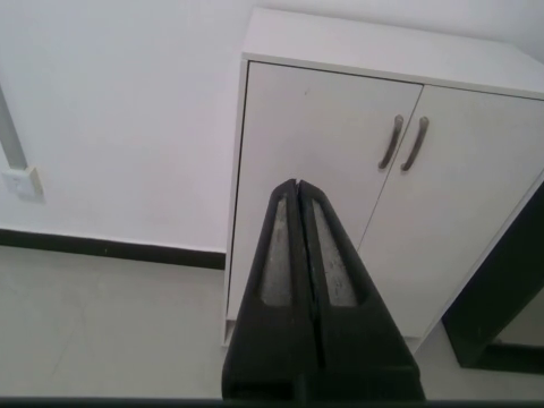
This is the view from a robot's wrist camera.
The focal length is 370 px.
The distance from the camera to the white cabinet near <337, 147> is 0.527 metres.
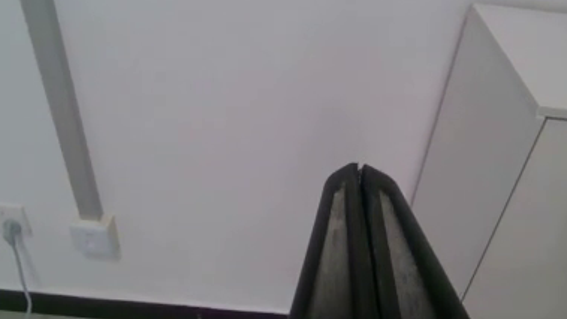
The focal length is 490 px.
The distance from the camera to the surface at <229, 117> is 0.697 metres.
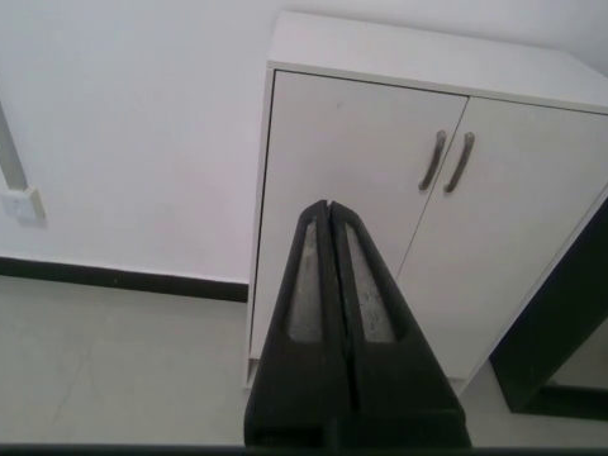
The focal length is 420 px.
The distance from the camera to the white cabinet near <447, 217> is 0.585 metres.
